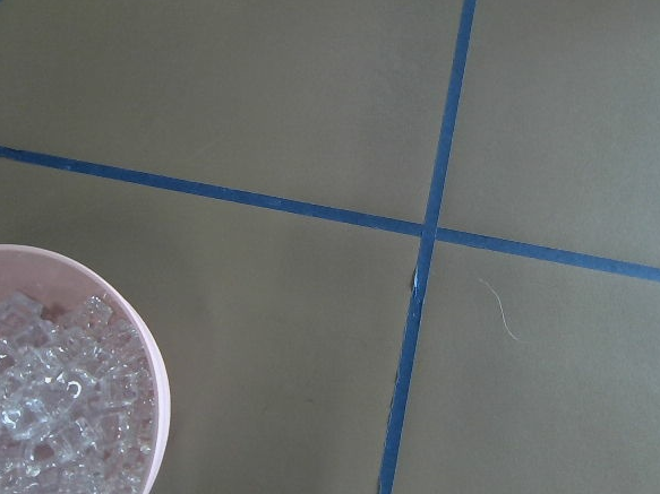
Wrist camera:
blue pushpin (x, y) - blue pushpin not visible
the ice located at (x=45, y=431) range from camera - 13.1 inches
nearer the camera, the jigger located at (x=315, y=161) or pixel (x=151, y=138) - jigger not found
